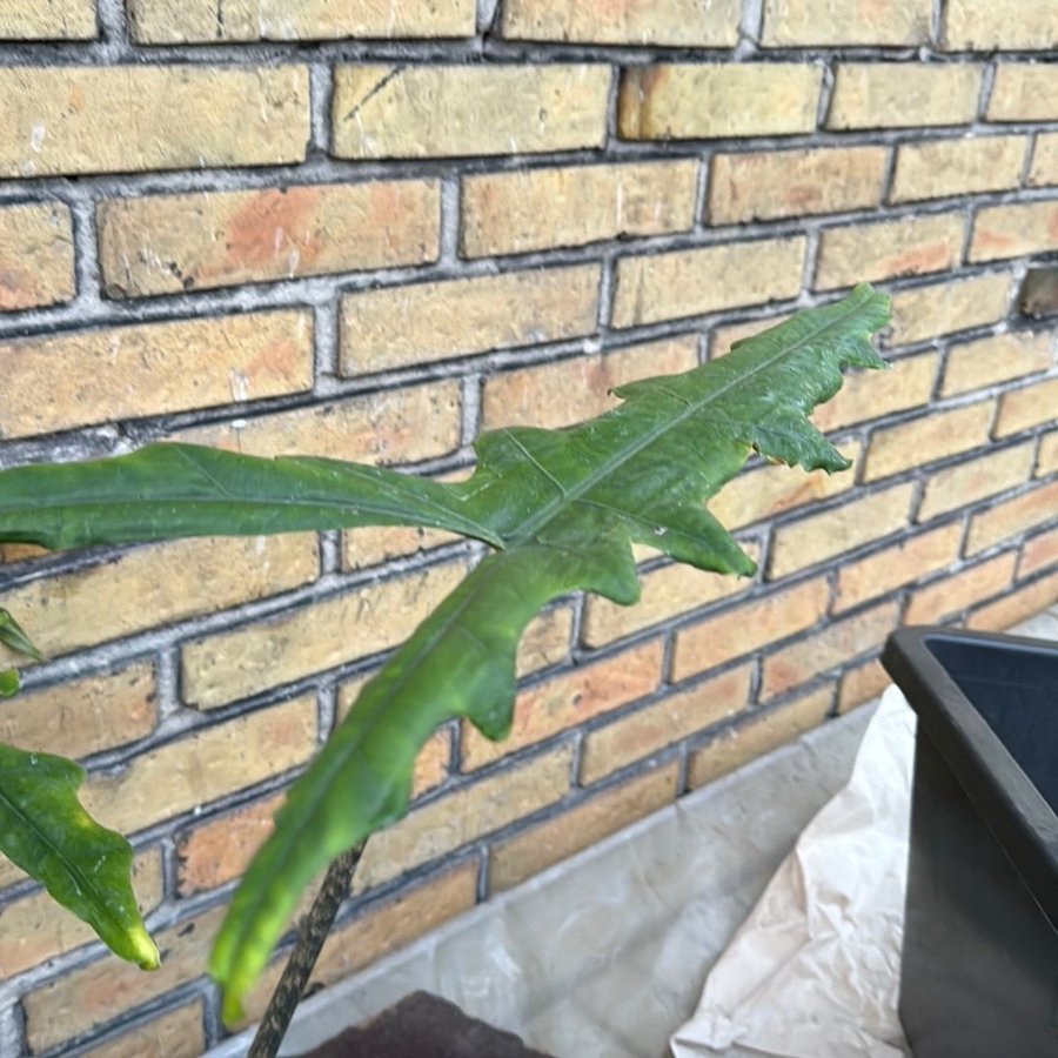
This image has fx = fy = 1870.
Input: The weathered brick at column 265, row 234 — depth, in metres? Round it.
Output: about 1.02 metres
